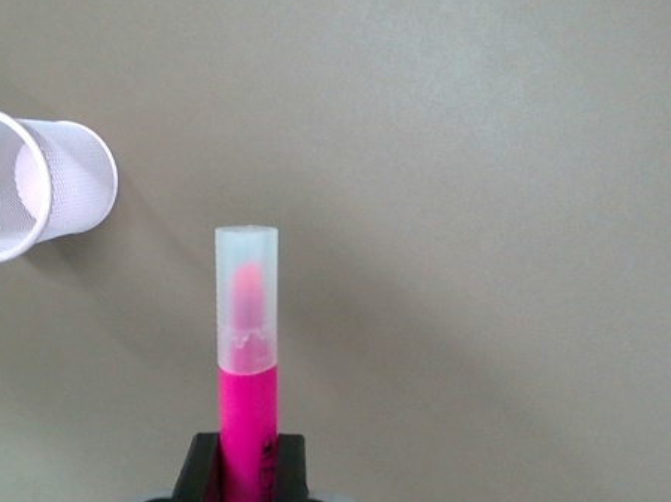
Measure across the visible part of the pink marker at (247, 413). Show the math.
Actual size ≈ 1.4 cm
Edge pixels: (220, 414), (276, 413)
Size in the image = sqrt((276 - 220)^2 + (414 - 413)^2) = 56 px
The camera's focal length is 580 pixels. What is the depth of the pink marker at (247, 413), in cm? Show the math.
Depth = focal length * actual size / size in the image = 580 * 1.4 / 56 = 14.5 cm
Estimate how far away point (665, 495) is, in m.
0.389
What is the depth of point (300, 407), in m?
0.425
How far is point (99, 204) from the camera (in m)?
0.401
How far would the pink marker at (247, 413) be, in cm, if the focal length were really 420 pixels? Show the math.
Depth = focal length * actual size / size in the image = 420 * 1.4 / 56 = 10.5 cm
